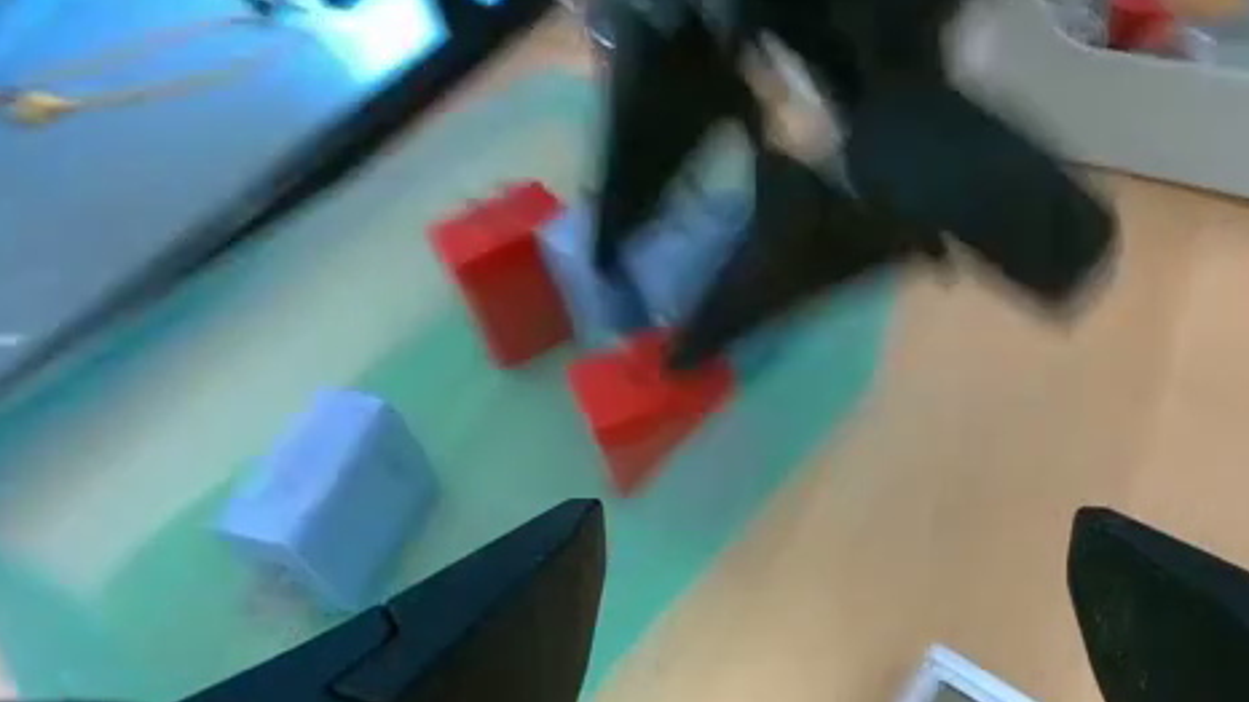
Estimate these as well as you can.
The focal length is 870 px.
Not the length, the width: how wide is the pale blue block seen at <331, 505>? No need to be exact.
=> approximately 5 cm
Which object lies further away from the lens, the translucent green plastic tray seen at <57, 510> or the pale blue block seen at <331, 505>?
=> the translucent green plastic tray
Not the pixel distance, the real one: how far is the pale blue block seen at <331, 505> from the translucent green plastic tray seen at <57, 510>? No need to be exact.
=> approximately 14 cm
